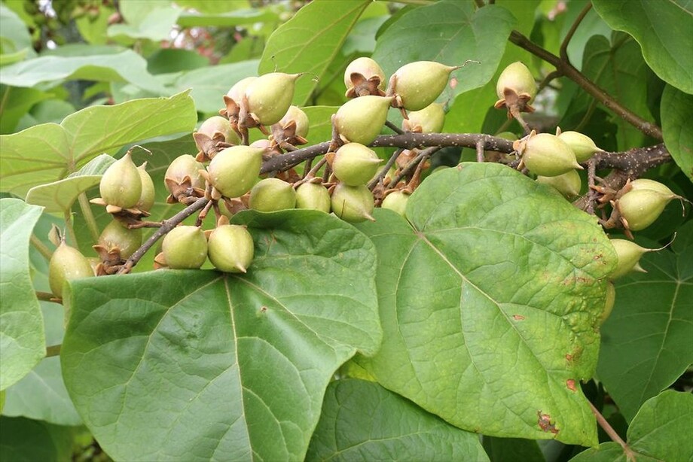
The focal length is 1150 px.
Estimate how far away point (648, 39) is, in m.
0.88
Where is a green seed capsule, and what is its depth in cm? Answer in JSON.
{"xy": [121, 183], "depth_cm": 72.2}
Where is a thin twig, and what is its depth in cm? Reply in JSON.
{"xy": [587, 86], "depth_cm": 94.4}
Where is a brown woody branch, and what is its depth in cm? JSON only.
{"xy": [412, 141], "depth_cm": 80.1}
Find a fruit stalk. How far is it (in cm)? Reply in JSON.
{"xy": [161, 233], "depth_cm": 72.7}
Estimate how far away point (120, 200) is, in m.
0.72
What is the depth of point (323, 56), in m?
1.09
